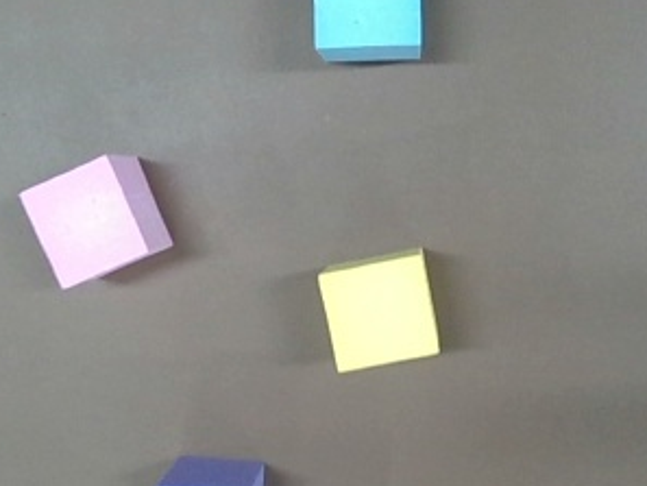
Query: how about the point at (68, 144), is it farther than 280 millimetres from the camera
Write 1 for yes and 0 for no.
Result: 1
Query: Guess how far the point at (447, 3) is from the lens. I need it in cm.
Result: roughly 54.3 centimetres
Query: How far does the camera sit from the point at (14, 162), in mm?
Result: roughly 578 millimetres
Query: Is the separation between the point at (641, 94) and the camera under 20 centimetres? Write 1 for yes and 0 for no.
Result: 0
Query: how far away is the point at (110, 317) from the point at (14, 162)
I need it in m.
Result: roughly 0.120 metres
